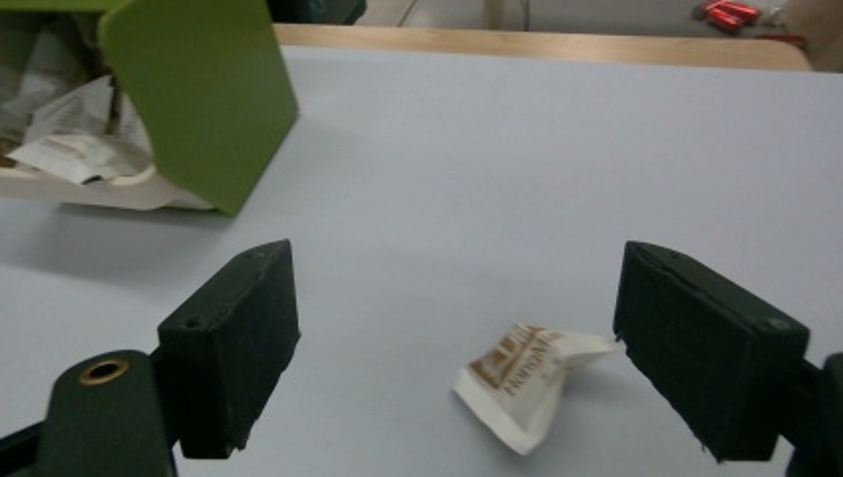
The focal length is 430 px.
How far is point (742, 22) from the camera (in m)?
1.79
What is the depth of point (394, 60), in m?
0.39
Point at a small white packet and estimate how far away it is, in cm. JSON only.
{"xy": [525, 382], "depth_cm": 17.9}
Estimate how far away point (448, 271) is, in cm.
23.8
